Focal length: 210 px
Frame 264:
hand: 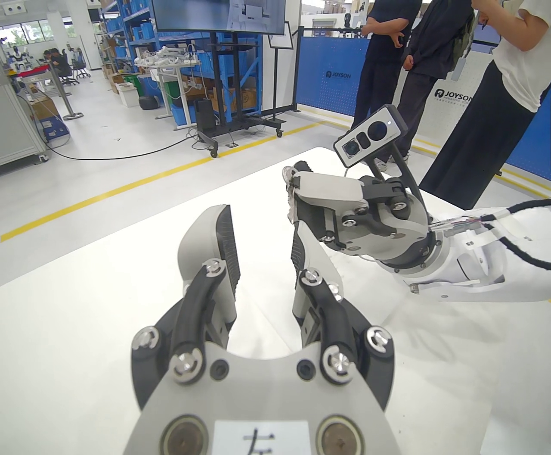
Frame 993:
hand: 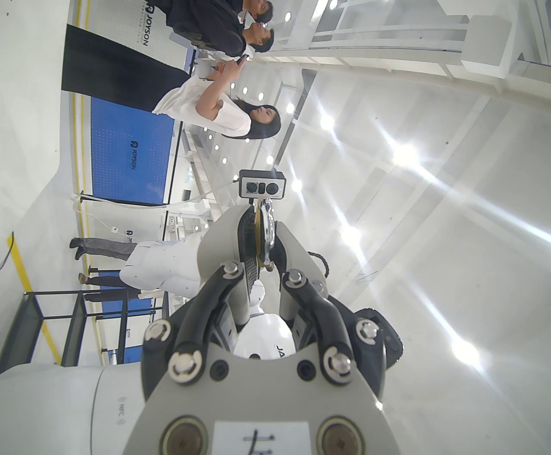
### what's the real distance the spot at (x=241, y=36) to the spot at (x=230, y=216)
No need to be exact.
Straight line: 2.0 m.

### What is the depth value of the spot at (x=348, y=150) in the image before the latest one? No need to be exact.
The depth is 0.2 m.

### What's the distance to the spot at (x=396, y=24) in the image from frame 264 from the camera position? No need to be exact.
1.3 m.

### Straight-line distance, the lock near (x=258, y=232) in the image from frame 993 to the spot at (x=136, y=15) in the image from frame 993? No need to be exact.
Around 2.9 m.

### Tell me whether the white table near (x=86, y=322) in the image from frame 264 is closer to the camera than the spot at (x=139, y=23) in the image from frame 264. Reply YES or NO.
YES

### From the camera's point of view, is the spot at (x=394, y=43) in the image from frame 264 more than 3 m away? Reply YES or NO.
NO

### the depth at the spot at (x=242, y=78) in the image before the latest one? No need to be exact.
Approximately 2.6 m.

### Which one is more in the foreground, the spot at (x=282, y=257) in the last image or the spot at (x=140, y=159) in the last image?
The spot at (x=282, y=257) in the last image is closer.

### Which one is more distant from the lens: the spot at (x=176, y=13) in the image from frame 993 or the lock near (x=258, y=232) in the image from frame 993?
The spot at (x=176, y=13) in the image from frame 993 is the farther one.

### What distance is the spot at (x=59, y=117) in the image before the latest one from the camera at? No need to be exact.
2.6 m or so.

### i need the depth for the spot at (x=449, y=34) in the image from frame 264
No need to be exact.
The depth is 1.1 m.

